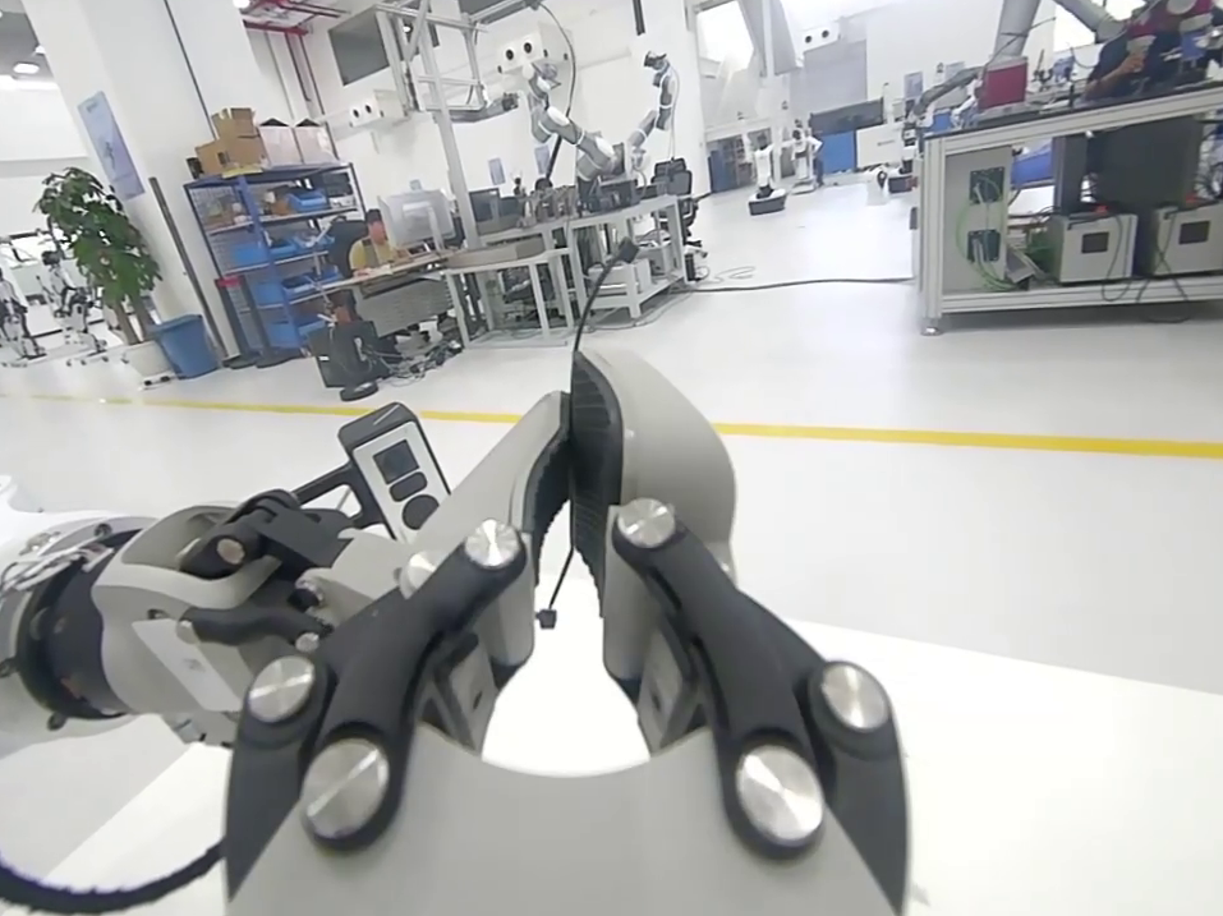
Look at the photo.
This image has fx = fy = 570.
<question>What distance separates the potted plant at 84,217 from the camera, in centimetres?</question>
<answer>406.6 cm.</answer>
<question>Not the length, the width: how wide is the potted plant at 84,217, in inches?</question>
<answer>20.1 in.</answer>
